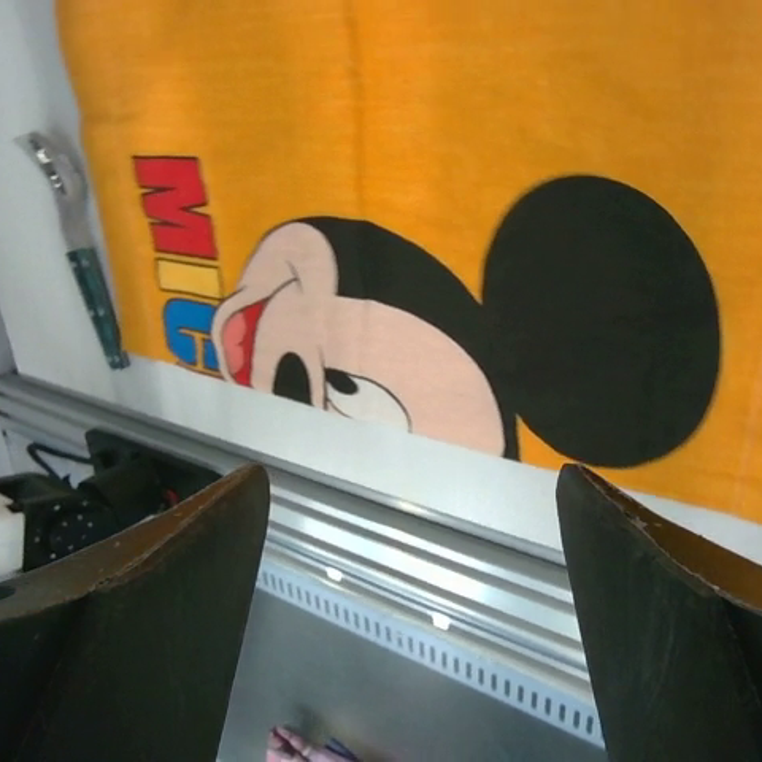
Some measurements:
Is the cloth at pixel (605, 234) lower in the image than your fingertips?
No.
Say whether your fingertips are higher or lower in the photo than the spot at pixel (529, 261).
Lower.
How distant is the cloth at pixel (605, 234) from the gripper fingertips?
Approx. 0.219 m.
